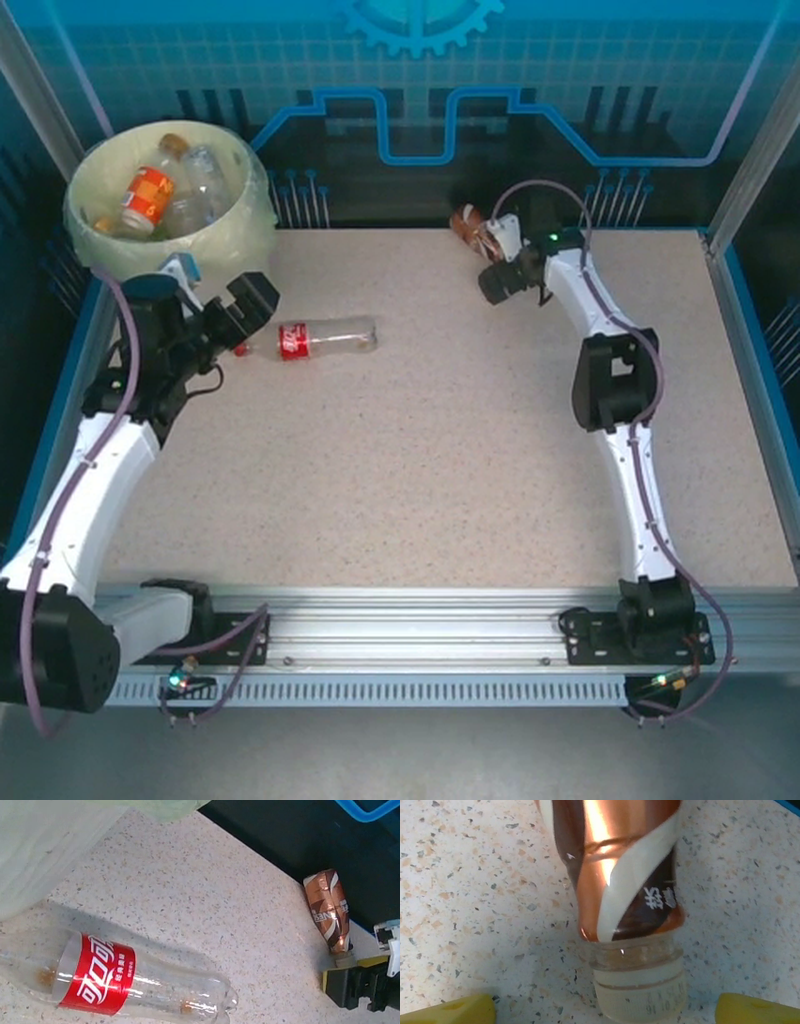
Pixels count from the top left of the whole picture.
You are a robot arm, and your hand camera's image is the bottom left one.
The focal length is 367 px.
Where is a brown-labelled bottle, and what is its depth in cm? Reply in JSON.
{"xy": [327, 907], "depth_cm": 58.6}
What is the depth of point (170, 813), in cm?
18.6
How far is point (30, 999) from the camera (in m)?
0.30
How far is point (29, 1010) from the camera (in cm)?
29.3
